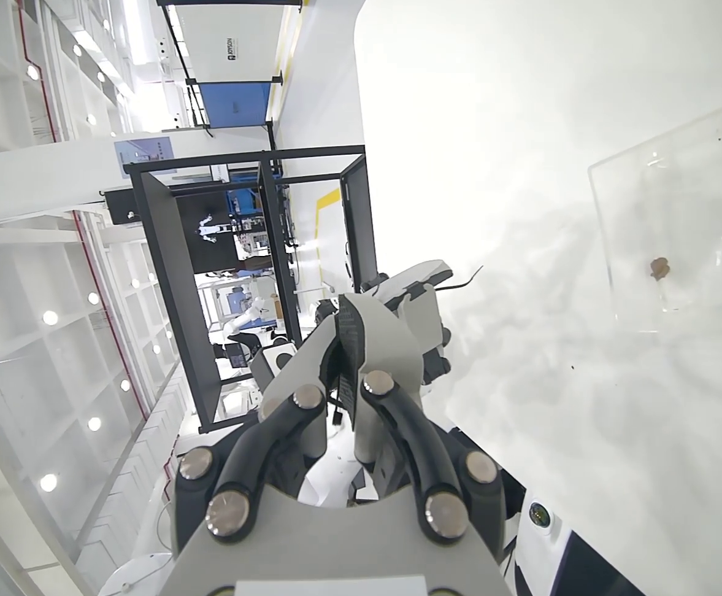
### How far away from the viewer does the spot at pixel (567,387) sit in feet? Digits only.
0.8

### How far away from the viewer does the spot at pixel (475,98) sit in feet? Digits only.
0.9

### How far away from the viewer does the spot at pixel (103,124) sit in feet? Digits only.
12.9

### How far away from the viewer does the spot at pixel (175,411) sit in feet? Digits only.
15.2

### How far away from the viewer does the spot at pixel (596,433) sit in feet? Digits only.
0.7

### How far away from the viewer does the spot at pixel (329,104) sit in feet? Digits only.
7.0

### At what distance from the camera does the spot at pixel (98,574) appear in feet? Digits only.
8.7

